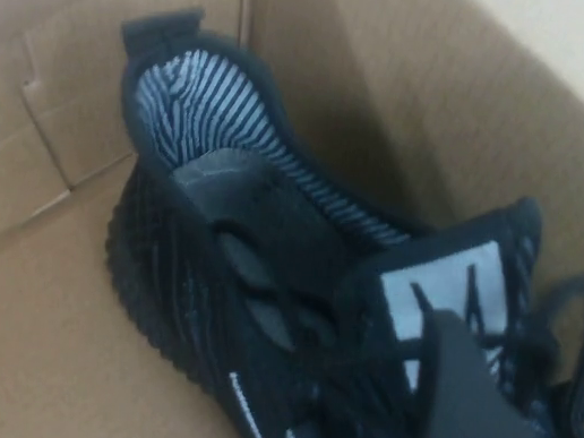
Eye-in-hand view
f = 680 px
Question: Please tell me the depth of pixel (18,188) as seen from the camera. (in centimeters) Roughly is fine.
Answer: 23

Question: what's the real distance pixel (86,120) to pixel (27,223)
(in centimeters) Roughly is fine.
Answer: 5

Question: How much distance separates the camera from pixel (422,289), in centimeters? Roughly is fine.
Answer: 13

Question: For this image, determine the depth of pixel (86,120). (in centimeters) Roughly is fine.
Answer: 23

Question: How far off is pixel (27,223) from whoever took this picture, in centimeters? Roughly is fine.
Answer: 25

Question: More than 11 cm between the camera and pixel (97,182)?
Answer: yes

